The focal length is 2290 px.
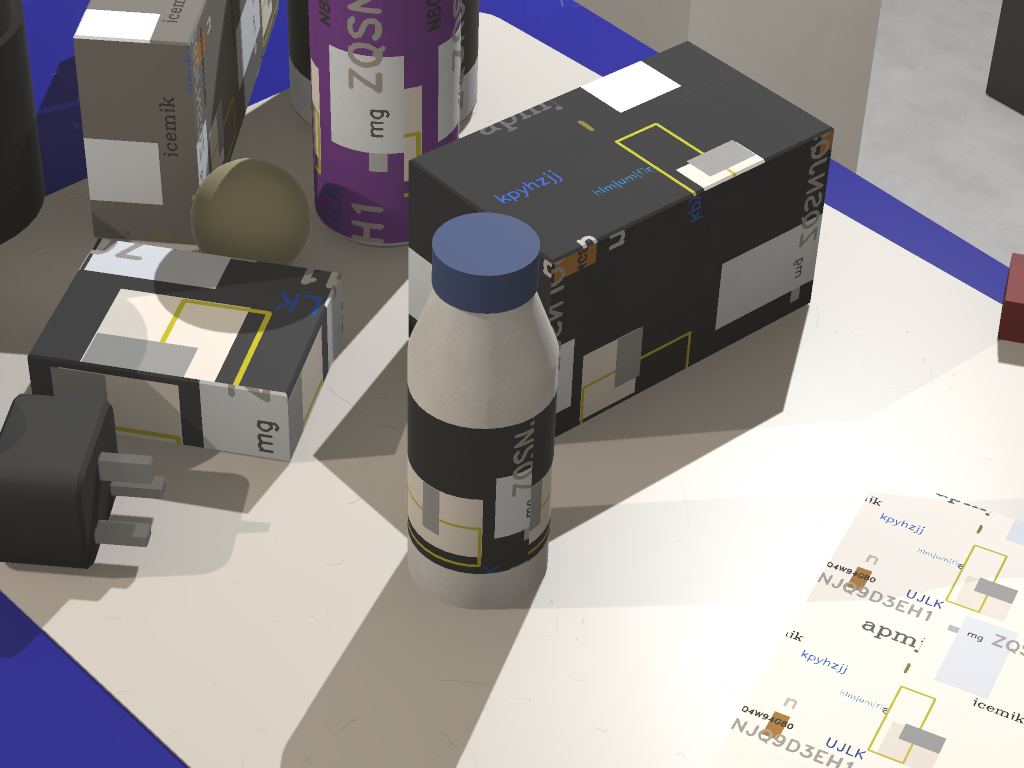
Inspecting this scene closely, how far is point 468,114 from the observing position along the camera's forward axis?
898 mm

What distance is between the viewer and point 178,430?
74.4cm

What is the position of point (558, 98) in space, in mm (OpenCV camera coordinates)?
(16, -97, 779)

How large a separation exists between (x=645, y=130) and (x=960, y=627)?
19.6 cm

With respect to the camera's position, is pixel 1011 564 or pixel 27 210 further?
pixel 27 210

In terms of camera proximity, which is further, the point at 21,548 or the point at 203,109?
the point at 203,109

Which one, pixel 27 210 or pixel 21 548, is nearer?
pixel 21 548

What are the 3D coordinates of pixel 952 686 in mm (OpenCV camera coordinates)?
(130, 89, 674)

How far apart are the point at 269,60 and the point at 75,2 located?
0.096 m

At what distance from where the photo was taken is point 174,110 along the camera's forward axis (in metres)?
0.798

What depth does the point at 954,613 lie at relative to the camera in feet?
2.289

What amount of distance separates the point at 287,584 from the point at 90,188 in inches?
7.77

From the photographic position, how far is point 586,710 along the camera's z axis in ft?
2.174

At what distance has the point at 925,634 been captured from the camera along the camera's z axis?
69.0cm

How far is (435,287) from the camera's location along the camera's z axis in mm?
636

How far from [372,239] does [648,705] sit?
9.34 inches

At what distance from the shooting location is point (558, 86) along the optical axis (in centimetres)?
92.6
